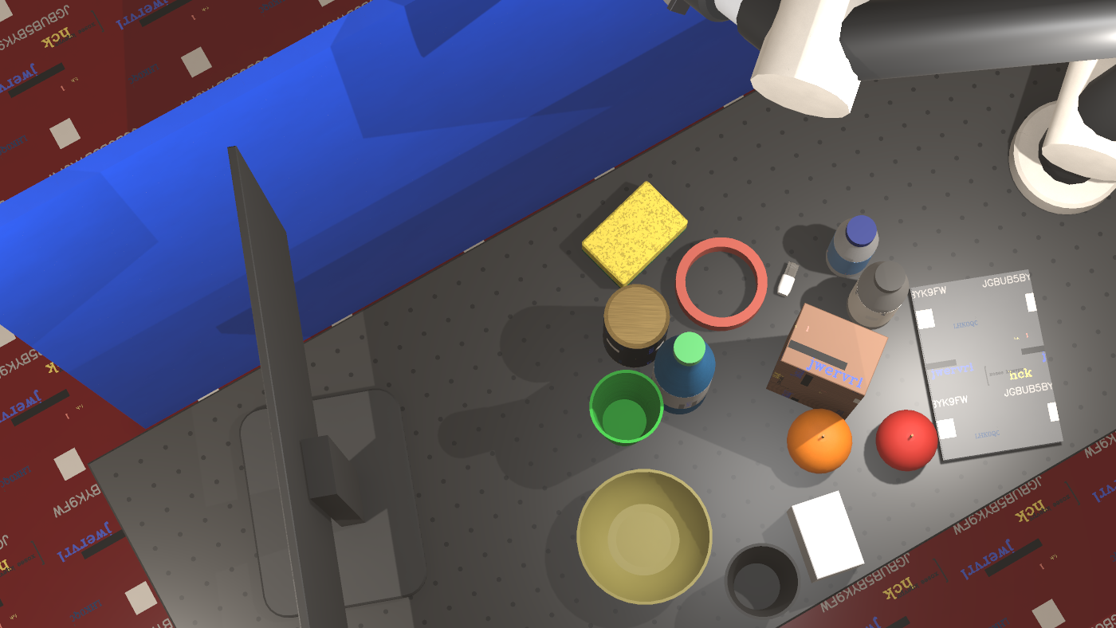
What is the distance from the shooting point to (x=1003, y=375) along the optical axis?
2298mm

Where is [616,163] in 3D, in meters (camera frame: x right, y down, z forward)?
(0.084, -0.215, 3.154)

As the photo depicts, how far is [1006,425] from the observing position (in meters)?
2.29

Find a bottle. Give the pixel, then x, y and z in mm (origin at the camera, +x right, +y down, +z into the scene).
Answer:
(878, 295), at (319, -19, 2197)

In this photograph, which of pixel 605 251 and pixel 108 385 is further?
pixel 108 385

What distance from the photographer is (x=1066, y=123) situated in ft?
7.08

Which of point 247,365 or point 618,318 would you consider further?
point 247,365

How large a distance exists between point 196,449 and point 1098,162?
96.4 cm

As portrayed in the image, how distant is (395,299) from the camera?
2.33 m

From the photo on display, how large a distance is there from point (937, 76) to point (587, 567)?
0.65 meters

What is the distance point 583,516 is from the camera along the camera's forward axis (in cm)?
224.7

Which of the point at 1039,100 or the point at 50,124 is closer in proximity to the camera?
the point at 1039,100

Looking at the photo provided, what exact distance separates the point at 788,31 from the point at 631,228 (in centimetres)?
46.7

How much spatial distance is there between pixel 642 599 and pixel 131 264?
2.160 feet

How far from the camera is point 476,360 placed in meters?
2.32

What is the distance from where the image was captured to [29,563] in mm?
3065

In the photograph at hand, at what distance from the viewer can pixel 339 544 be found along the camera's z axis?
2.27 meters

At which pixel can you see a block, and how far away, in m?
[825,536], 2.222 m

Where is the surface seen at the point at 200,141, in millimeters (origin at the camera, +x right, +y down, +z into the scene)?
(-346, -167, 2137)
